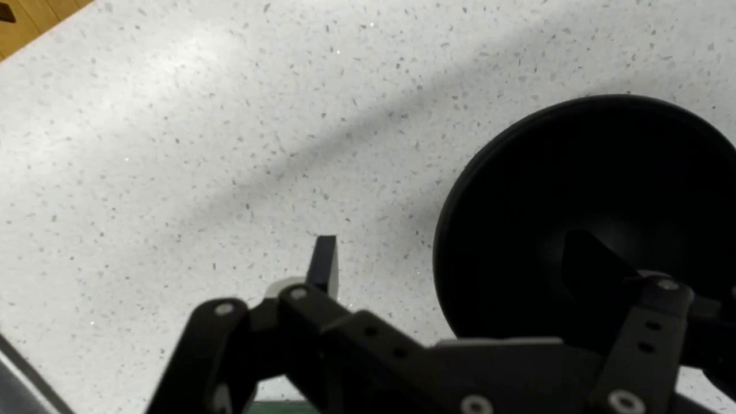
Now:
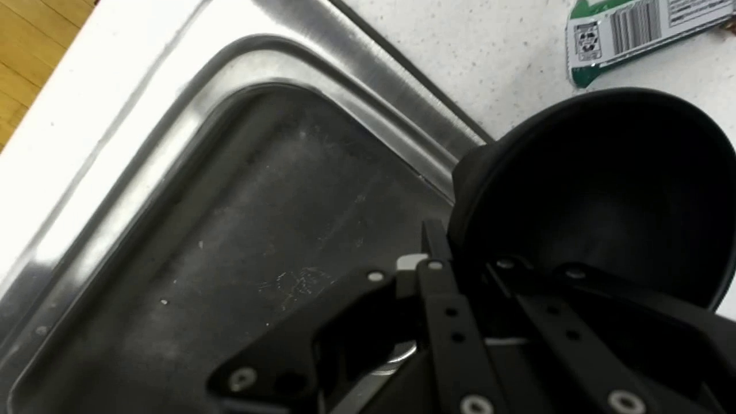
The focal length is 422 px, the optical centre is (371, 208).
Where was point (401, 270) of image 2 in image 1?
on the gripper
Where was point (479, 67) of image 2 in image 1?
[100, 385]
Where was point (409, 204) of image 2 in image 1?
out of view
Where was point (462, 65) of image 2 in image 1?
[80, 377]
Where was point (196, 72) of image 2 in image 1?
out of view
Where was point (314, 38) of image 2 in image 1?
out of view
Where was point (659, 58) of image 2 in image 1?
out of view
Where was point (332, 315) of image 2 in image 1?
on the gripper
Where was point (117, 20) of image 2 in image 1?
out of view
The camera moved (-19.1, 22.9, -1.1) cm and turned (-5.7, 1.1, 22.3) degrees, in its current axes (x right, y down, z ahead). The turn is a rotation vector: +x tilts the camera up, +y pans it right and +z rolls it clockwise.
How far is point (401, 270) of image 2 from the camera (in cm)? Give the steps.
Same point in image 1: it moves with the camera, so can't triangulate
Depth by eye ≈ 13.4 cm
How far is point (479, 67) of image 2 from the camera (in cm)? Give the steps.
Same point in image 1: (100, 385)
Lens distortion: small
Corrected for the turn = (100, 385) rotated by (5.7, -1.1, -22.3) degrees = (178, 426)
Parallax in y = 426 − 67 = 359 px
Pixels from centre = 426 − 208 = 218 px
Depth = (focal length × move down − pixels from centre × move ahead) / parallax = (422 × 22.9 − 218 × (-1.1)) / 359 = (9663.8 − (-239.8)) / 359 = 9903.6 / 359 = 27.6 cm
